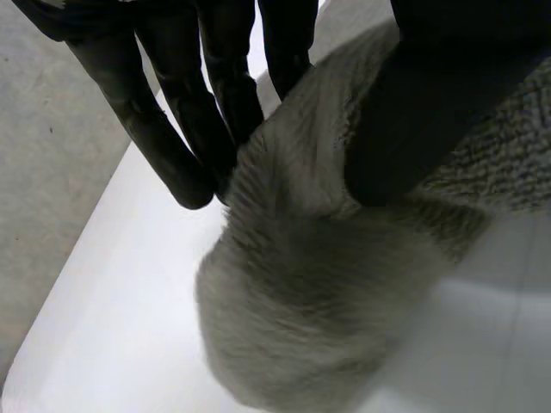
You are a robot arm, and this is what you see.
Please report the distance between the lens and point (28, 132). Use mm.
The depth is 461 millimetres.
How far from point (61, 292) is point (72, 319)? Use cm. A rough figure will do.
Estimated: 9 centimetres.
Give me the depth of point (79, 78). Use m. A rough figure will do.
Approximately 0.50 metres.
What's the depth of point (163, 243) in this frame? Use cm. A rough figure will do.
The camera is 33 centimetres from point (163, 243).
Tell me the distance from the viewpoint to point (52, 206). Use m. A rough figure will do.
Looks like 0.49 metres.
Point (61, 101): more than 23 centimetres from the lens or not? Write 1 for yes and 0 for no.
1
